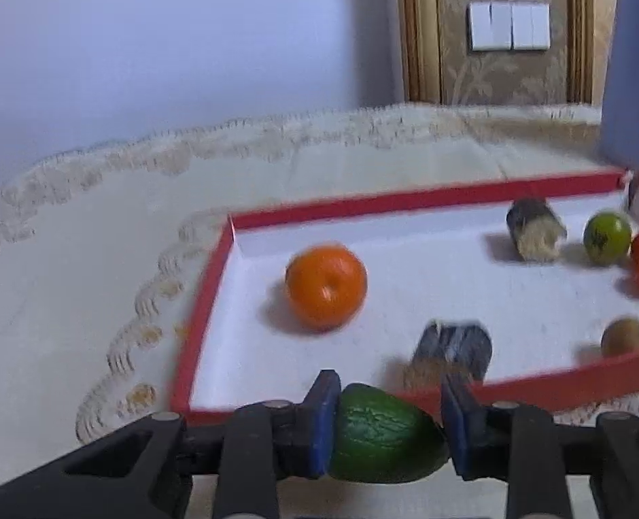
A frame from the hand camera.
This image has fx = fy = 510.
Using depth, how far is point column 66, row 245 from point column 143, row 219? 82 millimeters
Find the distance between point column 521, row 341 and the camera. 256 millimeters
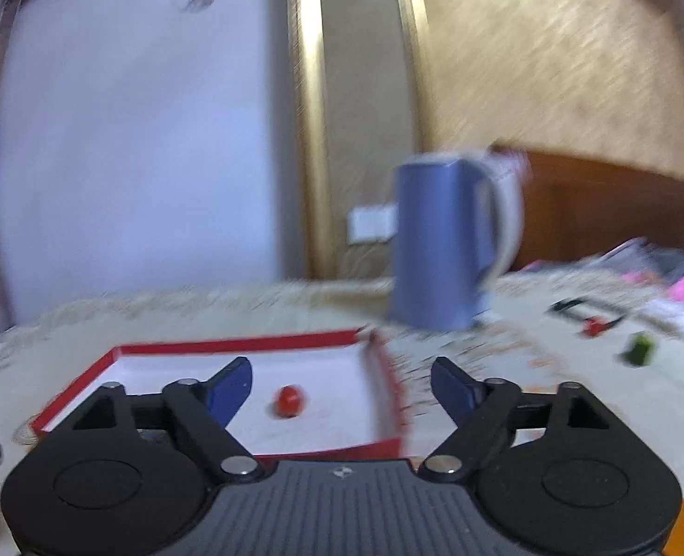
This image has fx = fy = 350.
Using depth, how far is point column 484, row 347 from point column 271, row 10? 1185 millimeters
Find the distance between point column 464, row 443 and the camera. 63 millimeters
